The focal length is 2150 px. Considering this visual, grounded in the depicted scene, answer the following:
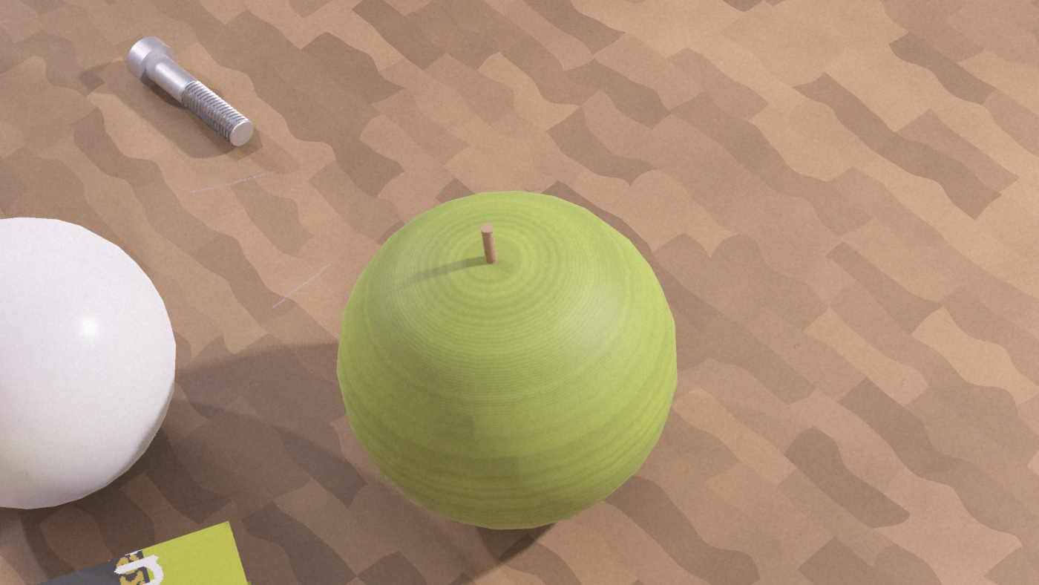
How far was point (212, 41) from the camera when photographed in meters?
0.60

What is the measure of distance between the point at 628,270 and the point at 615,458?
0.132ft

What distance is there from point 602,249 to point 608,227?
0.040 feet

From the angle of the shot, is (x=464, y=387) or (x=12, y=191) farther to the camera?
(x=12, y=191)

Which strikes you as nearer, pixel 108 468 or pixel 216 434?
pixel 108 468

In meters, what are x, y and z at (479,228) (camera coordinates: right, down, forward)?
(-0.008, -0.014, 0.461)

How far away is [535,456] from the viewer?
44.9 cm

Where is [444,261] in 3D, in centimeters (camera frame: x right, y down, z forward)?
(-1.6, -0.7, 45.6)

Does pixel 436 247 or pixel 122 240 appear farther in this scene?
pixel 122 240

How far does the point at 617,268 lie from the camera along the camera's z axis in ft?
1.51

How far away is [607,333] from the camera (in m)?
0.45

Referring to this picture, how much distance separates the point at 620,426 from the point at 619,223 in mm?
105

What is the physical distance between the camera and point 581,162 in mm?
563

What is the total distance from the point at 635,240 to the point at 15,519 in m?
0.17

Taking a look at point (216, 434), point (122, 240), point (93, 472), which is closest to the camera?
point (93, 472)

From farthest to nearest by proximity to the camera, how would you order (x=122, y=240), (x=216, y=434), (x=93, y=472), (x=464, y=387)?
(x=122, y=240), (x=216, y=434), (x=93, y=472), (x=464, y=387)

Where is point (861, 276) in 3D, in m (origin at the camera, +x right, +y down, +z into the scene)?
(0.084, -0.004, 0.531)

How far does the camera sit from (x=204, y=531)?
18.50 inches

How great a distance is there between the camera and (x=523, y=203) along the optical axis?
46.9 centimetres

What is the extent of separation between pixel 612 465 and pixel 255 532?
0.303 feet

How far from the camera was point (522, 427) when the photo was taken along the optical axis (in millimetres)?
446

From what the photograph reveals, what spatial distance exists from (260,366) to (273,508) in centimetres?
4.3

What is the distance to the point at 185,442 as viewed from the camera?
51.8 centimetres
